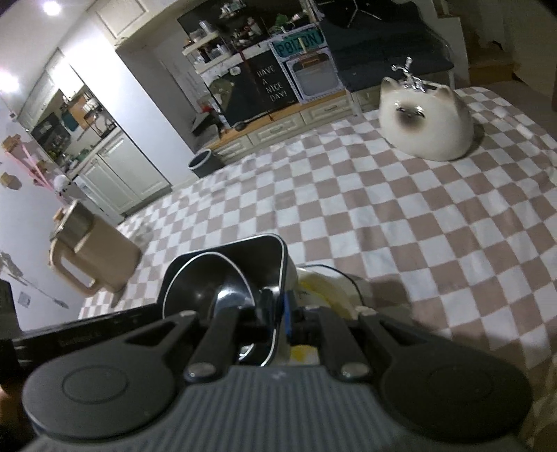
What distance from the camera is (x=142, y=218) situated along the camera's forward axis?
69.4 cm

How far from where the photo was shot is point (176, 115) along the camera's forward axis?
198.5 centimetres

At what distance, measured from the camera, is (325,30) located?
4.369 feet

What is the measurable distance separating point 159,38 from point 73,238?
2262 millimetres

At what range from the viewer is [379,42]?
4.385ft

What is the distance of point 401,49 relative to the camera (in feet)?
4.425

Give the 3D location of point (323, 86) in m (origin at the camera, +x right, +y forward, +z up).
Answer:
(0.348, 1.729, 1.153)

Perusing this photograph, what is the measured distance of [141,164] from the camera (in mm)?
2218

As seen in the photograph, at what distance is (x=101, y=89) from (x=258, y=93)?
136.7 centimetres

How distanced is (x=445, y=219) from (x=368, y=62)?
175.4 centimetres

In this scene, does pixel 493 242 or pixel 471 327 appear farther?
pixel 493 242

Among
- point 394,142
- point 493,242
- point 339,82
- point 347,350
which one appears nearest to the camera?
point 347,350

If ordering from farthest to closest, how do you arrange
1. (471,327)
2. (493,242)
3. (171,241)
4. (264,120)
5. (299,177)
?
1. (264,120)
2. (171,241)
3. (299,177)
4. (493,242)
5. (471,327)

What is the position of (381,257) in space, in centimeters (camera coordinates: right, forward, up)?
(12.8, 30.7, -2.6)

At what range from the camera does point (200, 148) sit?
7.174ft

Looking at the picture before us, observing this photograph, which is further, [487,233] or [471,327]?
[487,233]

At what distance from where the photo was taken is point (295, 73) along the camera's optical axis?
1651 mm

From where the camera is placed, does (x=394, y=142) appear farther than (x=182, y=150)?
No

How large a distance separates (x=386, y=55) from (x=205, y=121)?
5.458 feet

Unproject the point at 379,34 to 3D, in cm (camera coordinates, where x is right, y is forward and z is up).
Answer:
(70.7, 128.9, 141.3)

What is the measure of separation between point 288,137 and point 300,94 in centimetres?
39.3

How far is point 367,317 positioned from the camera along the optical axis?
0.084 meters

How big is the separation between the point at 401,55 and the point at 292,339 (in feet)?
6.744
